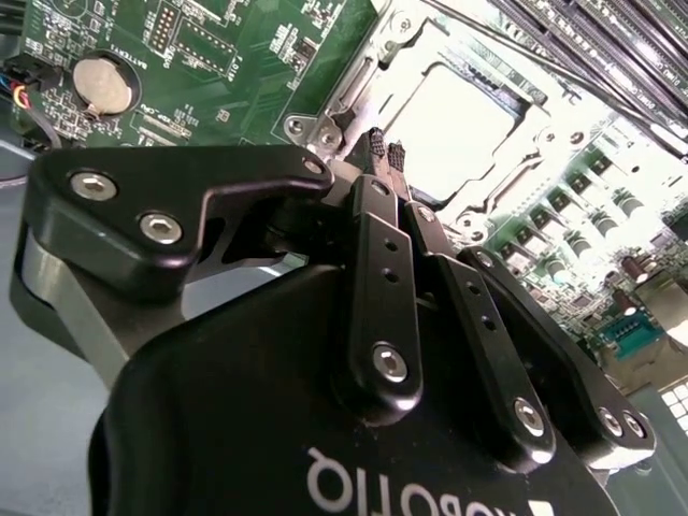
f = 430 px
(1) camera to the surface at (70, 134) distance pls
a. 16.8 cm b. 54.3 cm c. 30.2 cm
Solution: a. 16.8 cm
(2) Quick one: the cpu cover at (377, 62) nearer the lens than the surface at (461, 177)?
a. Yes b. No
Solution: a. Yes
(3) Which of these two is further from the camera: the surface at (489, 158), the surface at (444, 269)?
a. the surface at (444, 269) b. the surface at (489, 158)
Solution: b. the surface at (489, 158)
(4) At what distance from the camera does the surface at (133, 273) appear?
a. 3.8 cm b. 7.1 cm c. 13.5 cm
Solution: b. 7.1 cm
